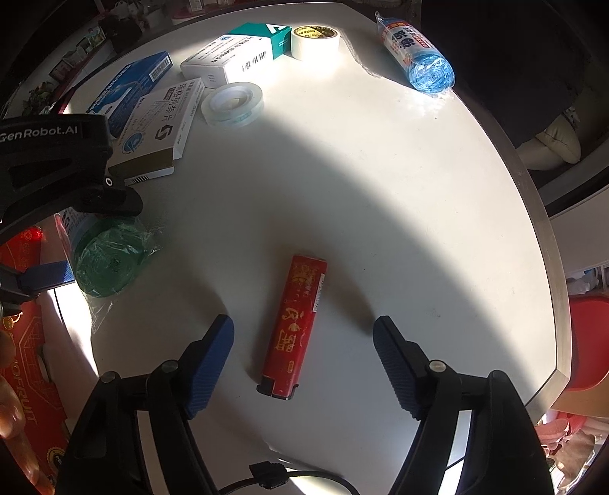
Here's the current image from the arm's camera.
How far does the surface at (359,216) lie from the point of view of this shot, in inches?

~5.2 inches

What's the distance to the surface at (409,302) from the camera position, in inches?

~4.7 inches

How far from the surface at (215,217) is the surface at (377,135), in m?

~0.126 meters

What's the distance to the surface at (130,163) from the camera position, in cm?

~13.2 centimeters

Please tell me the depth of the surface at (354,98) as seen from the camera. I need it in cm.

~16.1 centimeters

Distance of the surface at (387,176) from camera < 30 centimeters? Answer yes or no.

yes

